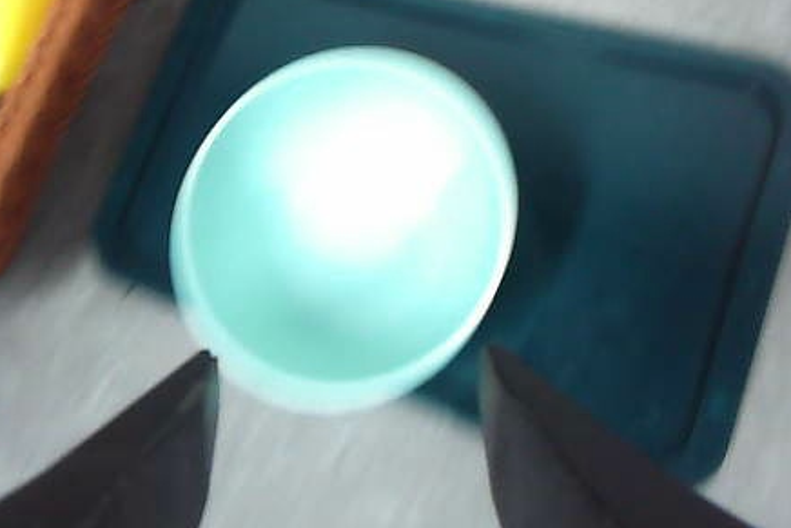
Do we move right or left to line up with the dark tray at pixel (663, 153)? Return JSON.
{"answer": "right"}
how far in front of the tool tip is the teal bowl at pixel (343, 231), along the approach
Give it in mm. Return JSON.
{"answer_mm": 203}
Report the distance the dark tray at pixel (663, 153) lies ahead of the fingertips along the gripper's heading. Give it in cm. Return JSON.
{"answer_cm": 18.9}
